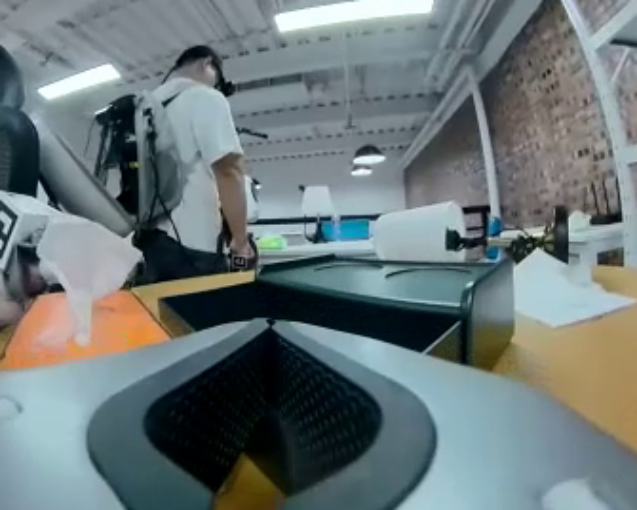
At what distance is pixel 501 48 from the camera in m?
2.052

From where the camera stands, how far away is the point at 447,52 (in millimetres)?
2488

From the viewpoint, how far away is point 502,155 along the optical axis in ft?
8.415

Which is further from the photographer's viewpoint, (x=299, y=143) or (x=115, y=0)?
(x=299, y=143)

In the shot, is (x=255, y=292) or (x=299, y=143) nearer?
(x=255, y=292)

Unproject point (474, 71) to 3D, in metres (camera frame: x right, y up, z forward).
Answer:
(1.844, 1.958, 2.657)

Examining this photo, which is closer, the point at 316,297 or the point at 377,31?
the point at 316,297

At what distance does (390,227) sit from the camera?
24.63 inches

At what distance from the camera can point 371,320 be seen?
0.229m

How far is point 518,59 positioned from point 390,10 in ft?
4.122

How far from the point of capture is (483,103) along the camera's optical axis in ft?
8.812

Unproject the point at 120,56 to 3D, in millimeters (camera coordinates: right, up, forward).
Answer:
(-2317, 2249, 2348)

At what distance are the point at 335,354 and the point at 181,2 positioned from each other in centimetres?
312.0

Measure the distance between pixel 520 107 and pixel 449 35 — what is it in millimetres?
957

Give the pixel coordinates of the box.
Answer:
(75,326)

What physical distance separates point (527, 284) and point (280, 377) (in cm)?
41.4

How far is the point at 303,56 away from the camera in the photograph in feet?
8.827

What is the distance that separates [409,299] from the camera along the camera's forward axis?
8.19 inches
